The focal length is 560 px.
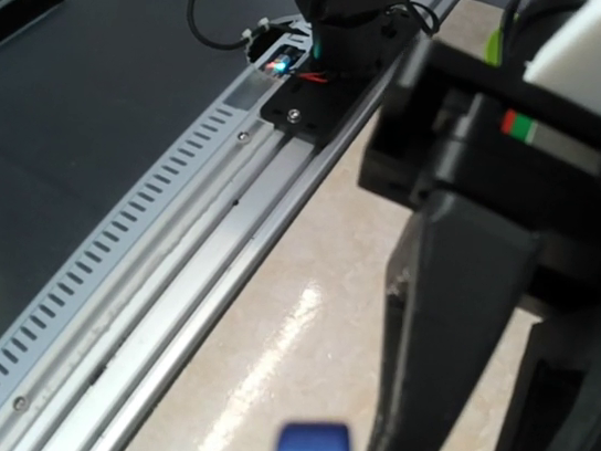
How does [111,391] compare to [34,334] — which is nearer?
[111,391]

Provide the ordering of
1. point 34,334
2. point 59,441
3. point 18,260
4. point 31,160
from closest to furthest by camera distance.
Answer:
1. point 59,441
2. point 34,334
3. point 18,260
4. point 31,160

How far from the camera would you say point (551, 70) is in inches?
3.83

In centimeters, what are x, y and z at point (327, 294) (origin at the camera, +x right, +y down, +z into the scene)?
(1.9, 4.8, 39.2)

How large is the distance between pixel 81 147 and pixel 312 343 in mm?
283

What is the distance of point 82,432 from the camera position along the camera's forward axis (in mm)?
346

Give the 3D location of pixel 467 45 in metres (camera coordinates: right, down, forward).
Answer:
(0.166, -0.179, 0.534)

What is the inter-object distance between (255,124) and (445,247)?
41.0cm

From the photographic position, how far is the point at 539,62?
100 millimetres

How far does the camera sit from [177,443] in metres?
0.340

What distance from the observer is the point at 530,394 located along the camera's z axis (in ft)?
0.430

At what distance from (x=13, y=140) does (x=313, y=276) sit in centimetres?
32.7

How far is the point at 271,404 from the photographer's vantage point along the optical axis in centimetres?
35.0

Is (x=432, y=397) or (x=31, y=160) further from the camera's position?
(x=31, y=160)

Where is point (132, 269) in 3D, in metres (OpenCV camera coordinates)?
(-0.127, 0.033, 0.415)

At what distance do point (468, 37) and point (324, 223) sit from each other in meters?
0.269

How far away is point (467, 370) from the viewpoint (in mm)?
97

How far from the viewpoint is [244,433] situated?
341mm

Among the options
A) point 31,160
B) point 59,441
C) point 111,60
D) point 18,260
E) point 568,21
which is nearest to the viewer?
point 568,21

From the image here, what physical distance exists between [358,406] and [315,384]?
31mm

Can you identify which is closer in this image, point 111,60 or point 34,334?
point 34,334

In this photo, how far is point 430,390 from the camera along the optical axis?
9.9 cm

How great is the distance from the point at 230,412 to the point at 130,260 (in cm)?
14.4
